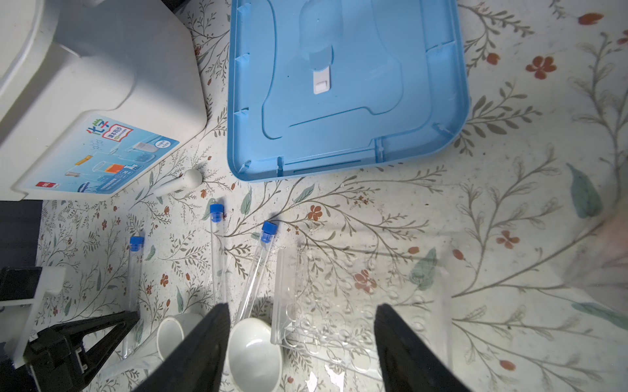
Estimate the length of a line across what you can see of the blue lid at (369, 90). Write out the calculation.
True size ≈ 26.0 cm
Edge pixels: (229, 90), (467, 90)
Size in pixels = 467 − 229 = 238 px
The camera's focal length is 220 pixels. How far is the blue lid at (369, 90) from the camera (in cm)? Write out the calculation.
Depth = focal length × true size / size in pixels = 220 × 26.0 / 238 = 24.0 cm
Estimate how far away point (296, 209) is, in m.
0.24
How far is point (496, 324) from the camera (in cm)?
15.6
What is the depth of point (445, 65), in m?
0.19
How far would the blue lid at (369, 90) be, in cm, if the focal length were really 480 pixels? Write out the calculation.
Depth = focal length × true size / size in pixels = 480 × 26.0 / 238 = 52.4 cm
